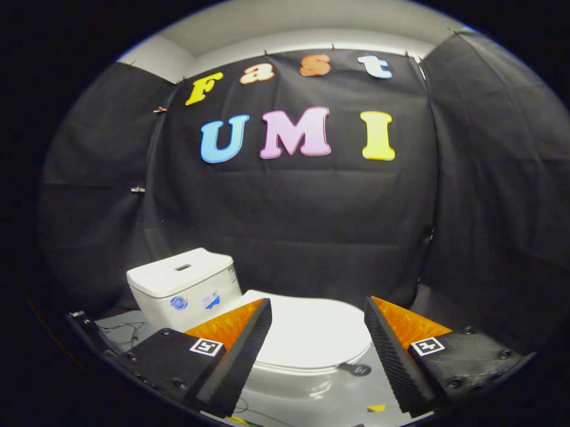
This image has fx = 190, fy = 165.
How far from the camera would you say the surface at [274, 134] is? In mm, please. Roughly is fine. Around 933 millimeters
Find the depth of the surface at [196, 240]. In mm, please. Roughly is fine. Around 1134 millimeters
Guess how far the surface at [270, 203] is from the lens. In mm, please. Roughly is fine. Around 989 millimeters
